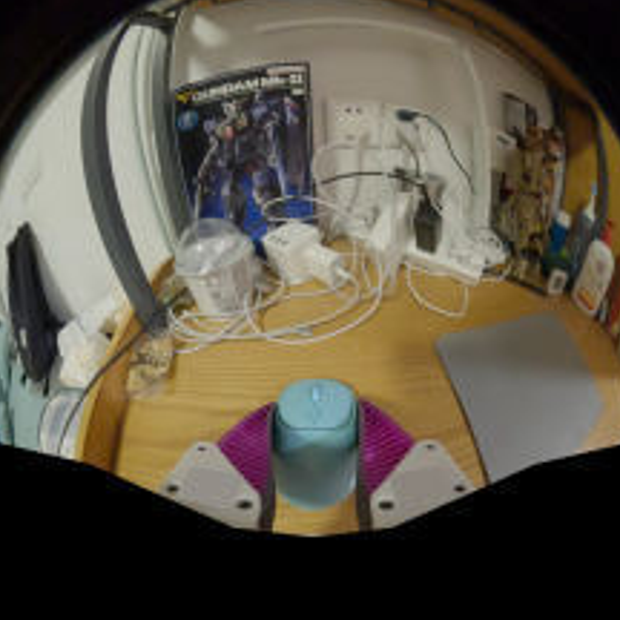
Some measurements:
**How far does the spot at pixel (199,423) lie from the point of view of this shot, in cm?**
About 19.7 cm

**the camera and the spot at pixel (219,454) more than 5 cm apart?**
Yes

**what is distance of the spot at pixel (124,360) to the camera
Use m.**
About 0.226 m

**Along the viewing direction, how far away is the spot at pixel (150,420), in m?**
About 0.196 m

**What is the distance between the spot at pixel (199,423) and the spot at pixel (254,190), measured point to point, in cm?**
About 29.5 cm

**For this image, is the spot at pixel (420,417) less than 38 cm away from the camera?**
Yes

